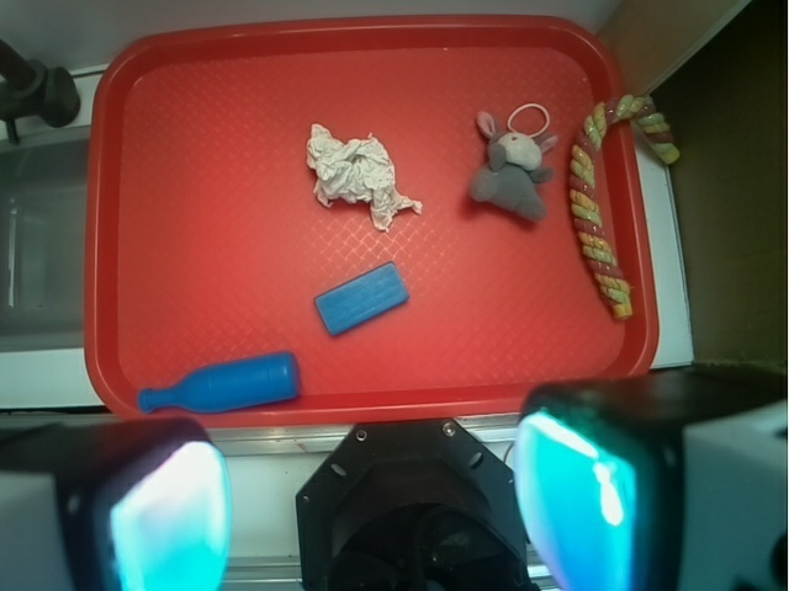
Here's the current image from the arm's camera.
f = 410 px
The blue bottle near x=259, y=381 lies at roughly 0.256 meters from the camera.
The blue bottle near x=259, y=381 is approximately 0.029 meters in width.
